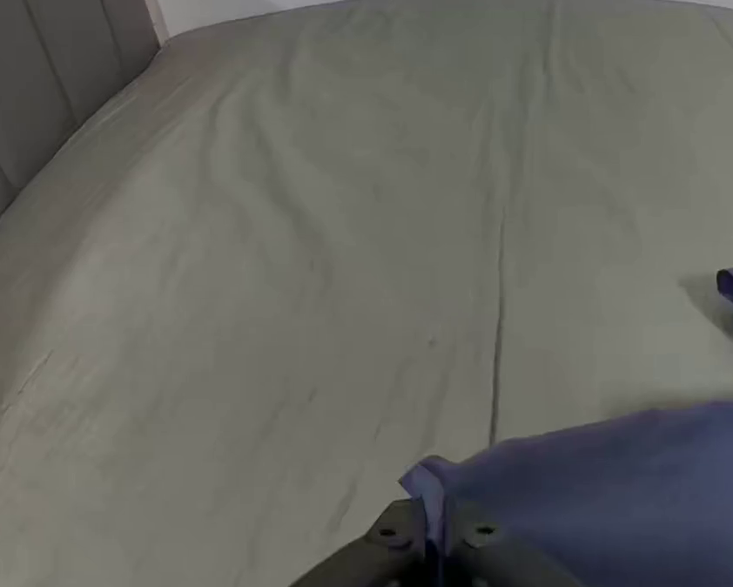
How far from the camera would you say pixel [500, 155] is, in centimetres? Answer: 38.5 centimetres
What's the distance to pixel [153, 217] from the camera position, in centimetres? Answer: 41.3 centimetres
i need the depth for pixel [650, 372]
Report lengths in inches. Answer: 9.2 inches
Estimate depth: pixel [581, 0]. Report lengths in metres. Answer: 0.675 metres
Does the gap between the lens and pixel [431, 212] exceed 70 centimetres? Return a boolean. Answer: False
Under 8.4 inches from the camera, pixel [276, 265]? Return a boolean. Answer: False
